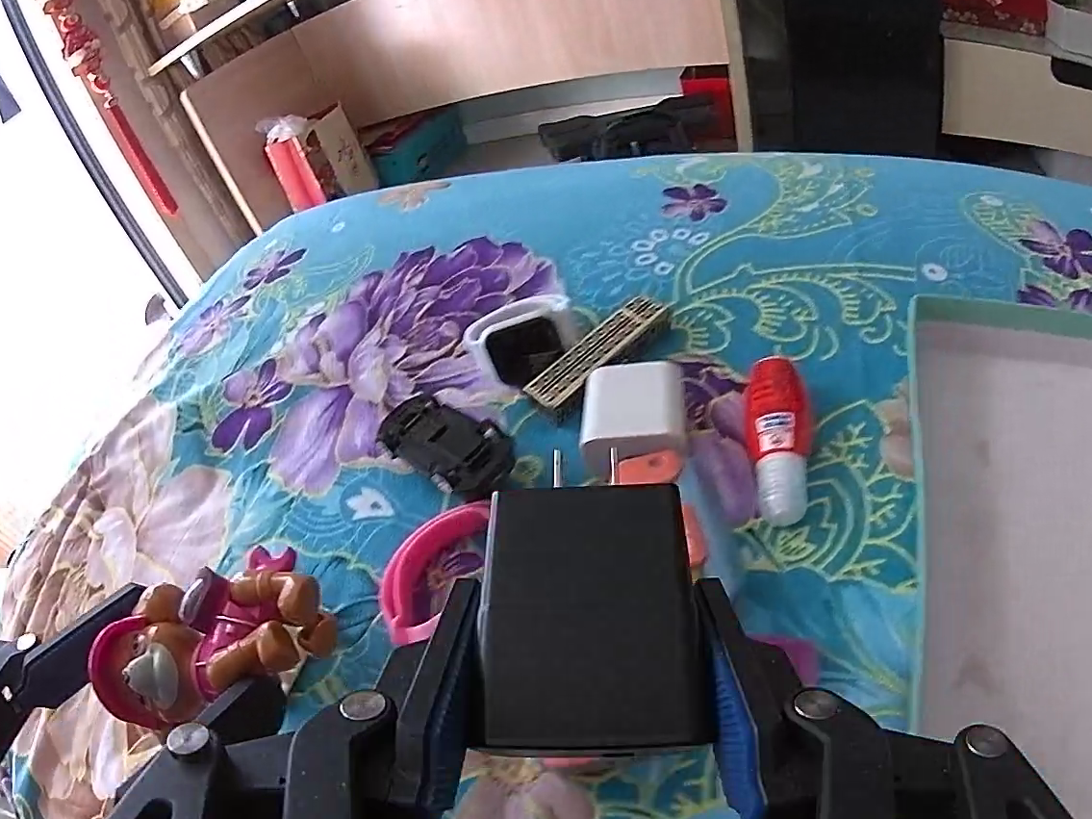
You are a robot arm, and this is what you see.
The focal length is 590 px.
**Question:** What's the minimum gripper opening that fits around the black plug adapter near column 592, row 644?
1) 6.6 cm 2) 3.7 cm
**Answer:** 2

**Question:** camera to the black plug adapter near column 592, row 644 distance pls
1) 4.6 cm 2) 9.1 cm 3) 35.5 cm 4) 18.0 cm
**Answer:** 2

